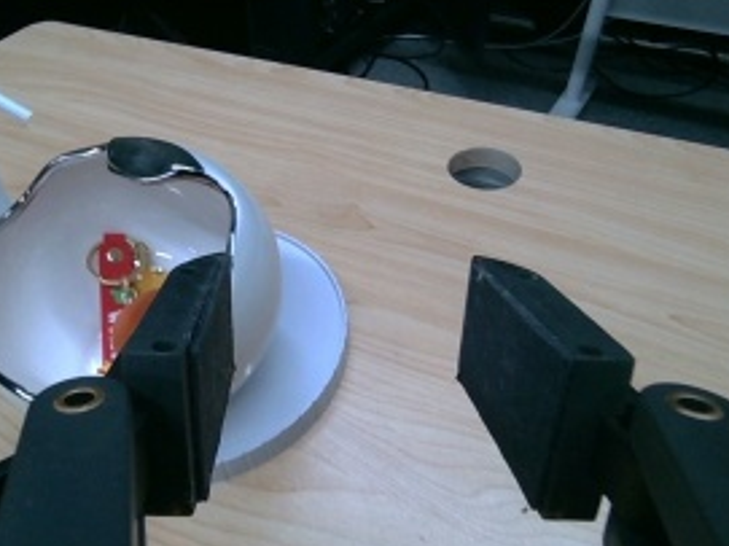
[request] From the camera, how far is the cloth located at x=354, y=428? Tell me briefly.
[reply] I don't see the cloth anywhere in the frame.
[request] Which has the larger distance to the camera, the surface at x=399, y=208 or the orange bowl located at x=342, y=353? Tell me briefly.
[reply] I'd need a view that shows the orange bowl, and this one doesn't.
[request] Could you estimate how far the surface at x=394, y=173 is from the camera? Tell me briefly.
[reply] 414 millimetres or so.
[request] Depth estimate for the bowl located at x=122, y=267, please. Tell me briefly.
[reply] Approximately 290 millimetres.
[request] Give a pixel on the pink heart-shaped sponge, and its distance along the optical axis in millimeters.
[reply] This photo doesn't show any pink heart-shaped sponge.
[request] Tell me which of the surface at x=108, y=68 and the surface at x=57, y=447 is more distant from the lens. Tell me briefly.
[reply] Probably the surface at x=108, y=68.
